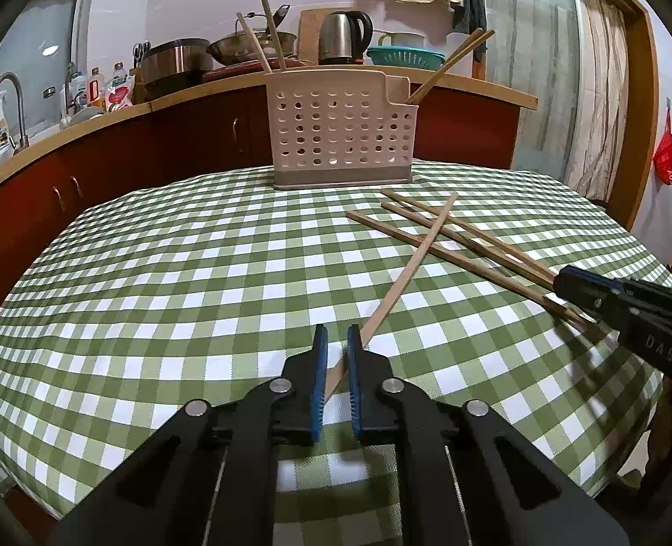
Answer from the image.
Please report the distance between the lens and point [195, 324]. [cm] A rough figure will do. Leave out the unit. 15
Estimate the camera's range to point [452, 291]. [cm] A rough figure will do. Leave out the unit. 17
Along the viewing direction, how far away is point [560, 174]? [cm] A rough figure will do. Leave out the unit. 120
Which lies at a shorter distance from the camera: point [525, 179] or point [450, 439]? point [450, 439]
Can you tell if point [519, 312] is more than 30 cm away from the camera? No
